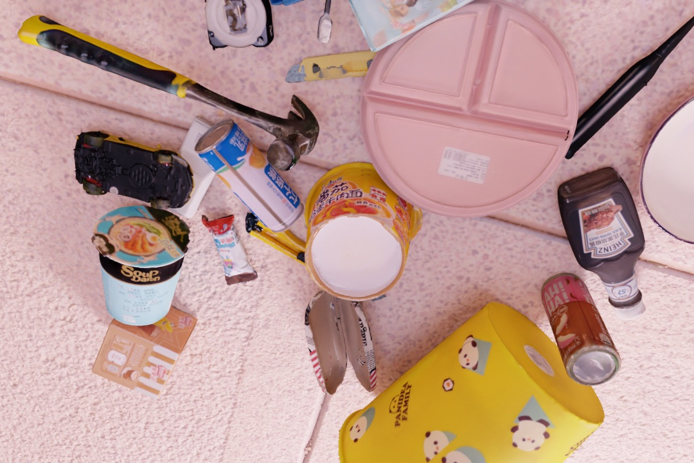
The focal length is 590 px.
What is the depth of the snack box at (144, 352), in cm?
78.9
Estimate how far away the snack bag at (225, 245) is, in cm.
73.8
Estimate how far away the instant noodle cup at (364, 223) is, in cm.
66.9
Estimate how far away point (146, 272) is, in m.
0.666
